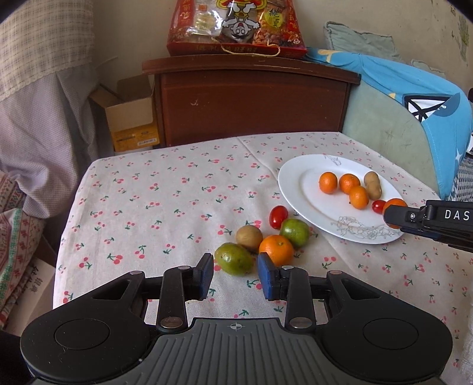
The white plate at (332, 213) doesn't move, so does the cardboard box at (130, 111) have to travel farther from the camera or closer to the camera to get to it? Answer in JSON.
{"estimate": "closer"}
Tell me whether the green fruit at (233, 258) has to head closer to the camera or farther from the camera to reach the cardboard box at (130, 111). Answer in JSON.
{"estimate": "farther"}
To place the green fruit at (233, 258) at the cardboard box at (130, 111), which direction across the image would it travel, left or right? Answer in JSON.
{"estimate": "left"}
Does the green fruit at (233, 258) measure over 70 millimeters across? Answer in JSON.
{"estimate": false}
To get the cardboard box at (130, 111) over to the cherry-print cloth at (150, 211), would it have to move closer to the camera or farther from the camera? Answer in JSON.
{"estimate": "closer"}
